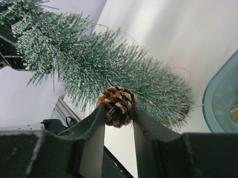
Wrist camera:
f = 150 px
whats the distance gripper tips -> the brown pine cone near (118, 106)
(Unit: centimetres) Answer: About 1.2 centimetres.
